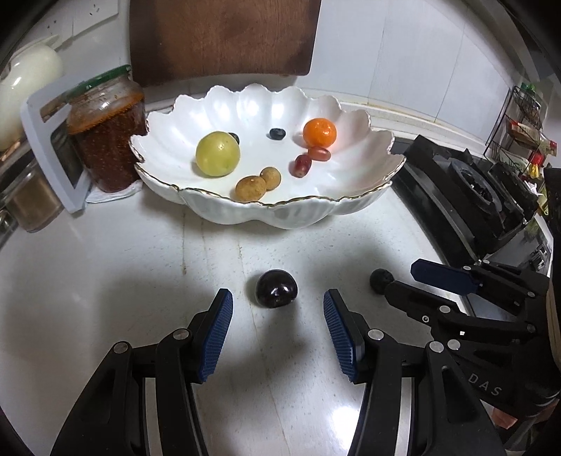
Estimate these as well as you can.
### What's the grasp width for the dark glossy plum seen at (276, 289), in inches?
about 1.1 in

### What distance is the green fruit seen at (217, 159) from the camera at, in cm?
about 19.6 cm

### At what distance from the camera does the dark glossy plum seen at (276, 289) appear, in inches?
about 5.4 in

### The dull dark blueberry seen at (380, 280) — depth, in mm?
about 157 mm

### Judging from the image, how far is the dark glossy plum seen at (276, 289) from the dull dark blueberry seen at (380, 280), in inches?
about 3.4 in

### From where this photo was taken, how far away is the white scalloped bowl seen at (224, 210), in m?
about 0.127 m

